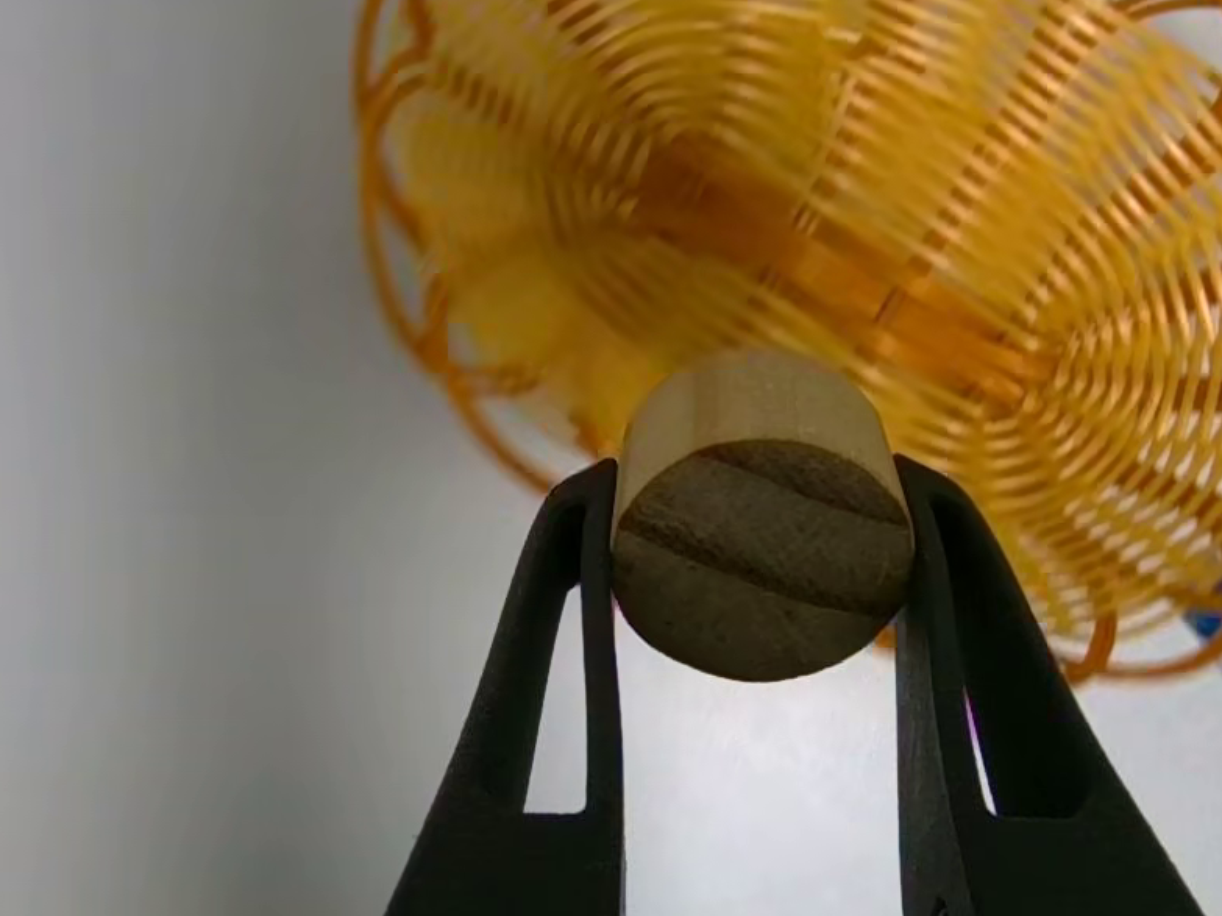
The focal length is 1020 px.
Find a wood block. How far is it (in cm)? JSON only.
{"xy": [762, 557], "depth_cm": 10.0}
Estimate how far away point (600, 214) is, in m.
0.183
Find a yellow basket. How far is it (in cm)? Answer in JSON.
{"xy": [1147, 365], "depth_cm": 18.1}
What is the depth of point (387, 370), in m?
0.202
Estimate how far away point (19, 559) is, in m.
0.203
